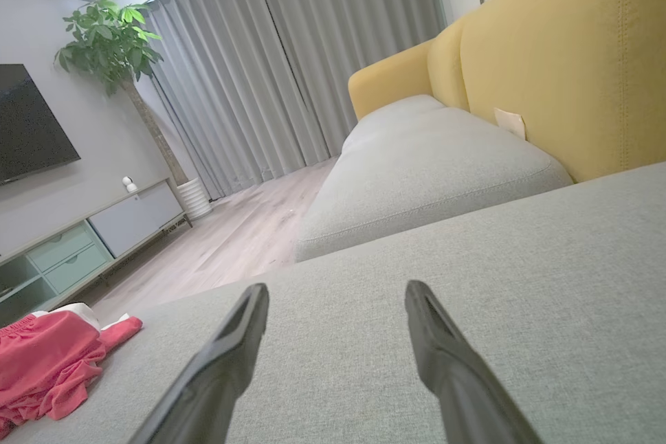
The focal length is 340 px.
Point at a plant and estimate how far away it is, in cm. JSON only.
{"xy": [111, 39], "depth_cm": 275.6}
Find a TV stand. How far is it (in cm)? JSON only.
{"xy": [28, 266], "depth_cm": 188.1}
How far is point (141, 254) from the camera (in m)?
2.965
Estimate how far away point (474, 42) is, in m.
1.139
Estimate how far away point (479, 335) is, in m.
0.245
